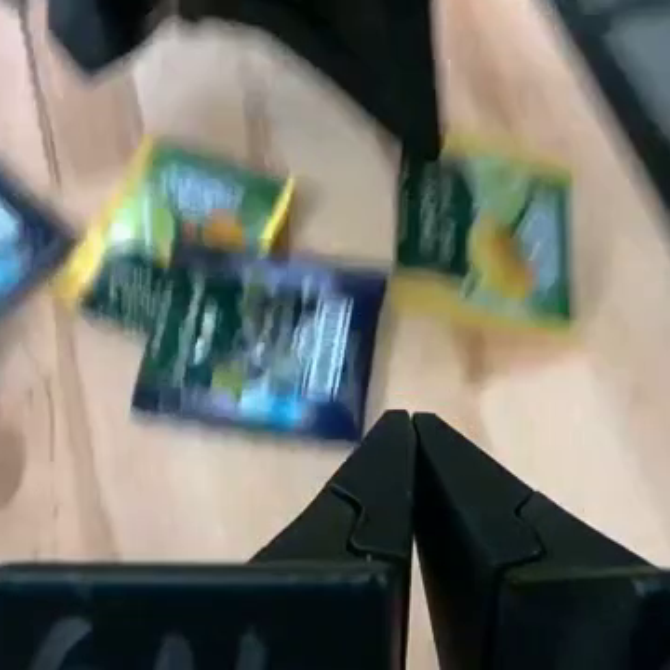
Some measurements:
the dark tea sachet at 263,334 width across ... 74 mm.
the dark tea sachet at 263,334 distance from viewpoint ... 199 mm.
